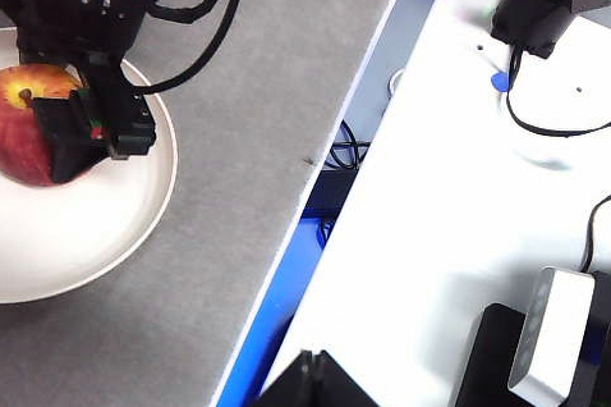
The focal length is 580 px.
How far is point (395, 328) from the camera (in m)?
0.48
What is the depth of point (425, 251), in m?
0.51
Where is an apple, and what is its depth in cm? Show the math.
Location: (7, 132)
Edge pixels: (5, 174), (33, 64)
Apparent size = sqrt((33 - 5)^2 + (174 - 64)^2) = 114 px
True size: about 7.4 cm
Depth = focal length * true size / apparent size = 580 * 7.4 / 114 = 37.6 cm
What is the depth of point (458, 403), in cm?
45.9
